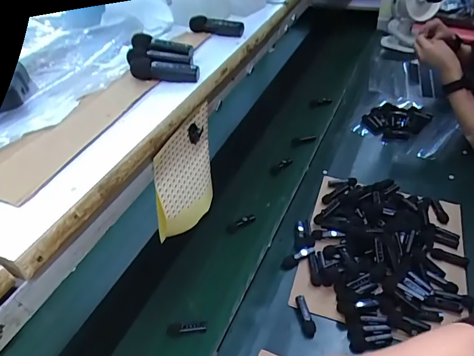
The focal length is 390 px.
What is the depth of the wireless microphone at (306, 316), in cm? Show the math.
Edge pixels: (296, 296), (312, 337)
Actual size parallel to the image plane ≈ 7.5 cm
Apparent size = √((312 - 296)² + (337 - 296)²) = 44 px
Depth = focal length · actual size / apparent size = 390 · 7.5 / 44 = 66.5 cm
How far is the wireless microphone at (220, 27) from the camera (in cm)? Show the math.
Edge pixels: (188, 22), (244, 29)
Actual size parallel to the image plane ≈ 6.5 cm
Apparent size = √((244 - 188)² + (29 - 22)²) = 56 px
Depth = focal length · actual size / apparent size = 390 · 6.5 / 56 = 45.3 cm
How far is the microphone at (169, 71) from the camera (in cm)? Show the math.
Edge pixels: (130, 67), (199, 73)
Actual size parallel to the image plane ≈ 6.6 cm
Apparent size = √((199 - 130)² + (73 - 67)²) = 69 px
Depth = focal length · actual size / apparent size = 390 · 6.6 / 69 = 37.3 cm
